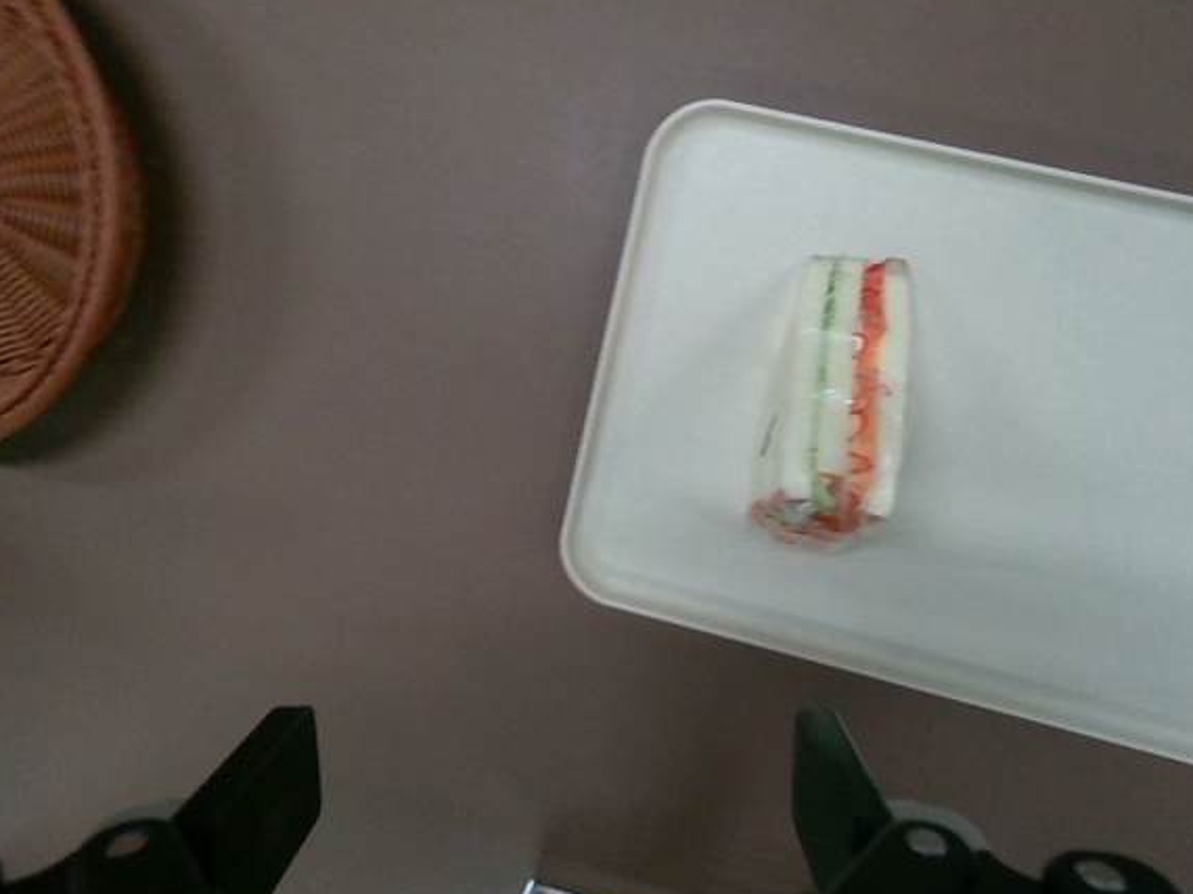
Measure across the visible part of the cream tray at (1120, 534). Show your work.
Real size ≈ 26.8 cm
Edge pixels: (911, 686), (1025, 164)
Size in pixels = sqrt((1025 - 911)^2 + (686 - 164)^2) = 534 px
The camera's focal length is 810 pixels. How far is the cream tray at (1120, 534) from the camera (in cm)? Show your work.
Distance from the camera = focal length * real size / size in pixels = 810 * 26.8 / 534 = 40.7 cm
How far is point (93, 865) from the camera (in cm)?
9.9
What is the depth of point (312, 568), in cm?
48.1
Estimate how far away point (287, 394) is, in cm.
46.4
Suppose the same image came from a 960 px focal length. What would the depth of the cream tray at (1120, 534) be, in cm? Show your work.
Distance from the camera = focal length * real size / size in pixels = 960 * 26.8 / 534 = 48.2 cm
